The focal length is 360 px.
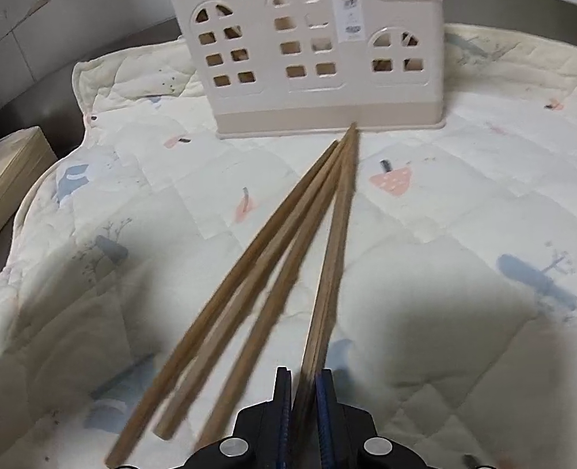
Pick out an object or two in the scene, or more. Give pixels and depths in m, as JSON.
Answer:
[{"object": "holder", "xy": [312, 55], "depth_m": 0.228}]

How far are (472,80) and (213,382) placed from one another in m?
0.34

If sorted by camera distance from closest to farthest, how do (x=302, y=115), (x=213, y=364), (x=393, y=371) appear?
(x=393, y=371), (x=213, y=364), (x=302, y=115)

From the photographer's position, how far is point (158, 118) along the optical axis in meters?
0.35

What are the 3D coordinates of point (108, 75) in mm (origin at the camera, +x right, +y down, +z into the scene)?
(-207, -193, 347)

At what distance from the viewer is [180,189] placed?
0.25m

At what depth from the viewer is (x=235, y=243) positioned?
7.77 inches

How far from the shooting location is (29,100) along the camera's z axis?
1.312 feet

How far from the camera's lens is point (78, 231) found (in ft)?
0.82

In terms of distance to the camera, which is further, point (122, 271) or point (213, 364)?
point (122, 271)

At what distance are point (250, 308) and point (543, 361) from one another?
0.437 feet

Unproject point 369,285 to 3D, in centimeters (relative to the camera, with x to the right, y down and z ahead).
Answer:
(3.7, 2.3, 15.7)

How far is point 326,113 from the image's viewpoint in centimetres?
25.9

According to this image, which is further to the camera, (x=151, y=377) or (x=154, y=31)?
(x=154, y=31)

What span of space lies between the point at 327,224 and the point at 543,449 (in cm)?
15.1

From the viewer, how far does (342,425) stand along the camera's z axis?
0.08m

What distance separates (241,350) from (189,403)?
0.106 feet

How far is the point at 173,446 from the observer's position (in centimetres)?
11.8
